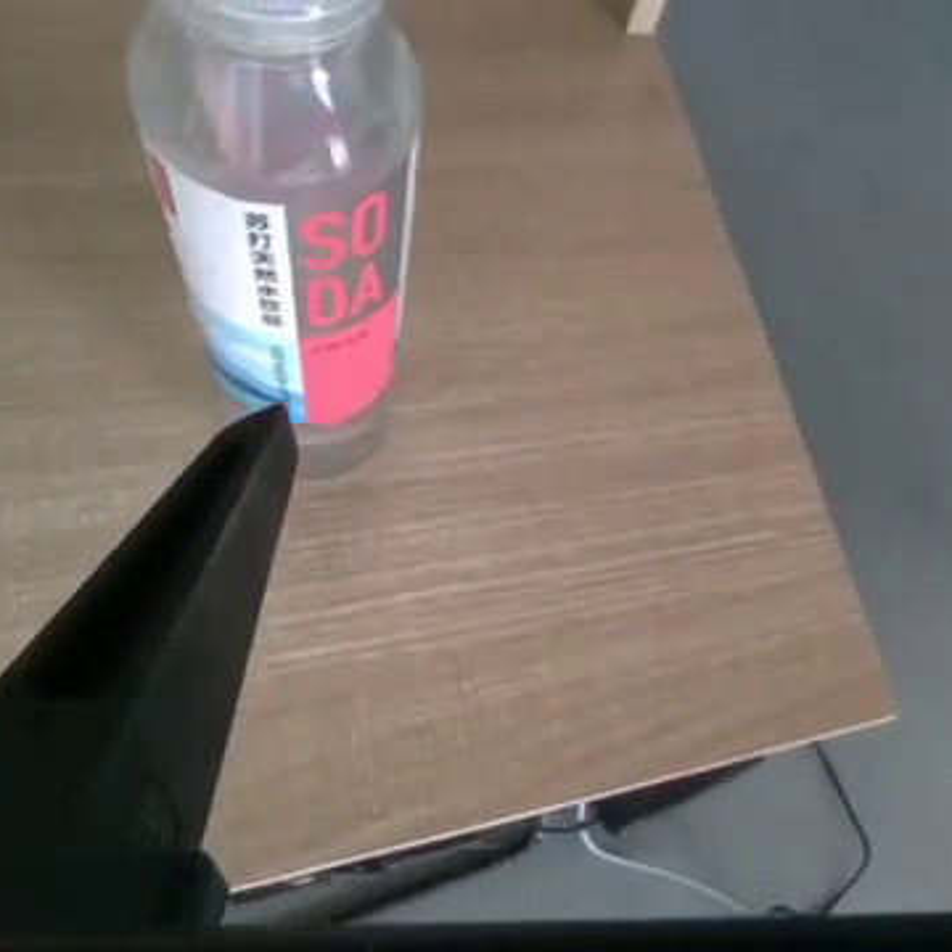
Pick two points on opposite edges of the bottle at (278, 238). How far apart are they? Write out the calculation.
True size: about 5.0 cm
Opposite edges: (173, 238), (408, 238)
Size in the image = 408 - 173 = 235 px
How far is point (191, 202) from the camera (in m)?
0.170
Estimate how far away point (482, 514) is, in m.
0.297
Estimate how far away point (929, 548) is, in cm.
121.8
